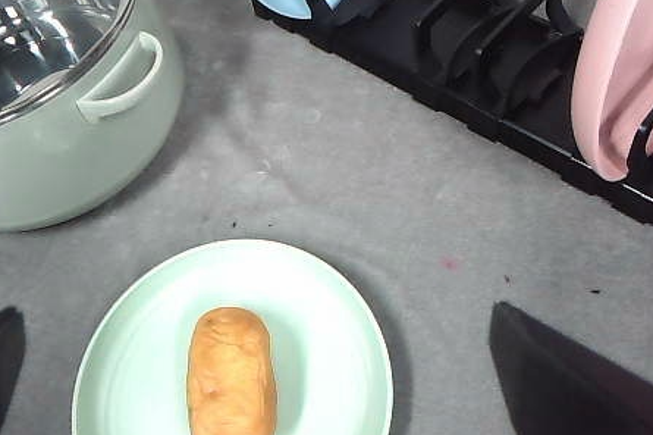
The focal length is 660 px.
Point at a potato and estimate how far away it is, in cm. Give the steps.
Position in the image: (231, 382)
Edge pixels: (187, 389), (273, 380)
Size in pixels = sqrt((273 - 187)**2 + (389 - 380)**2) = 86 px
Real size ~ 5.0 cm
Depth = focal length * real size / size in pixels = 660 * 5.0 / 86 = 38.4 cm
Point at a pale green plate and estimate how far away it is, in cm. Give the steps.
Position in the image: (332, 359)
Edge pixels: (75, 380), (392, 380)
Size in pixels = 392 - 75 = 317 px
Real size ~ 20.0 cm
Depth = focal length * real size / size in pixels = 660 * 20.0 / 317 = 41.6 cm
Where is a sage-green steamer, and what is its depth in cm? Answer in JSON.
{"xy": [56, 153], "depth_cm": 45.3}
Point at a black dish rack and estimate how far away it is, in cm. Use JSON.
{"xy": [482, 53], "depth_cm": 46.0}
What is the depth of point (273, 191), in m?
0.514
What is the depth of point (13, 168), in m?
0.448
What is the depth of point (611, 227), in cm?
44.8
